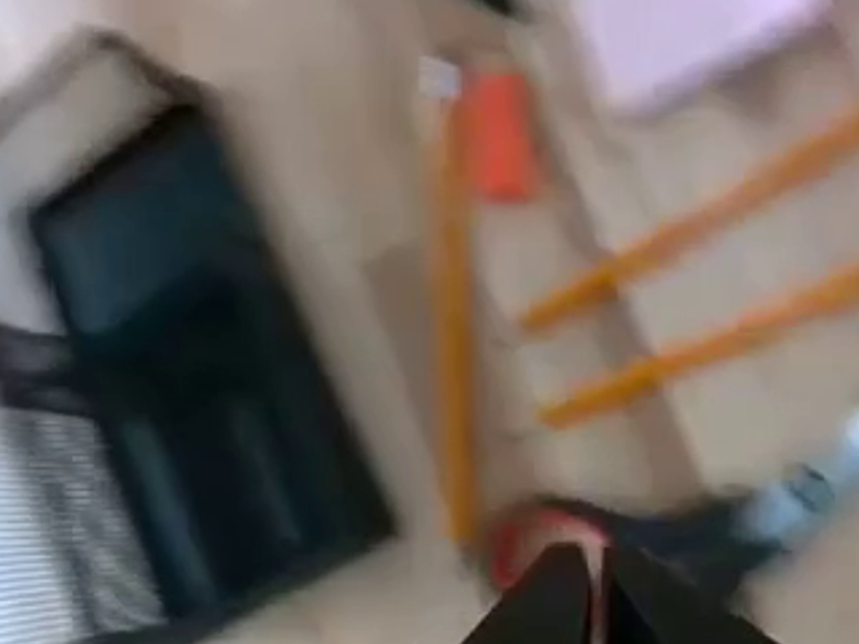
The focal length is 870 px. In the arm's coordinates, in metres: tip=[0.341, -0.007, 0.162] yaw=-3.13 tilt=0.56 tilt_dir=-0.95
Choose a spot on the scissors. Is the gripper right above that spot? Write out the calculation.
Scissors: pixel (718, 538)
Spot straight below the gripper: (750, 550)
Offset right in the image ≈ -0.010 m
Offset up in the image ≈ 0.004 m
Image right, in the arm's axes = (cos(yaw), sin(yaw)) = (cos(-3.13), sin(-3.13)) = (-1.000, -0.012)
Image up, in the arm's axes = (-sin(yaw), cos(yaw)) = (0.012, -1.000)
Move = offset right × image right + offset up × image up = -0.010 × (-1.000, -0.012) + 0.004 × (0.012, -1.000) = (0.010, -0.004) m
New position = tip + move = (0.341, -0.007) + (0.010, -0.004) = (0.351, -0.011) m
Length of the move = √(0.010² + (-0.004)²) = 0.011 m
Lined up (within 0.02 m)? 0.011 < 0.02, so yes
